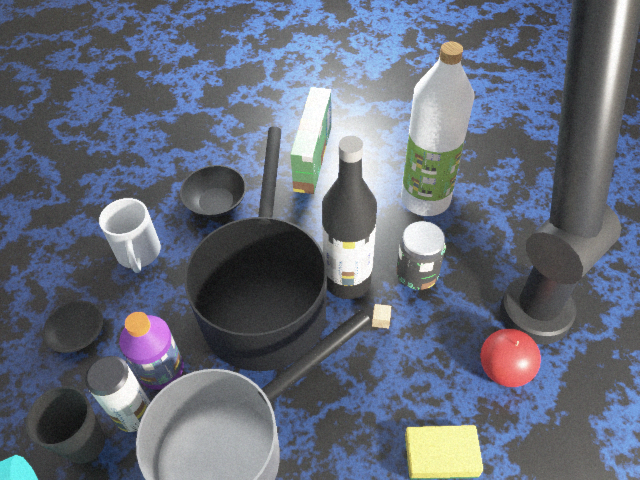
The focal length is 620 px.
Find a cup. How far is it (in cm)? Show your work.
Pixel: (63, 422)
Opposite edges: (33, 404), (104, 439)
Apparent size = √((104 - 33)² + (439 - 404)²) = 79 px
Physical size ≈ 10.5 cm
Distance = focal length · physical size / apparent size = 620 · 10.5 / 79 = 82.4 cm
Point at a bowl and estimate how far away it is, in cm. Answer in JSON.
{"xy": [73, 326], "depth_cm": 95.4}
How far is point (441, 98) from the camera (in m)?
0.88
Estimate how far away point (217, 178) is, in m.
1.12
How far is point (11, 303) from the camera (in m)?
0.99
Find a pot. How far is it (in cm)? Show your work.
Pixel: (259, 284)
Opposite edges: (184, 278), (310, 235)
Apparent size = √((310 - 184)² + (278 - 235)²) = 133 px
Physical size ≈ 19.2 cm
Distance = focal length · physical size / apparent size = 620 · 19.2 / 133 = 89.5 cm
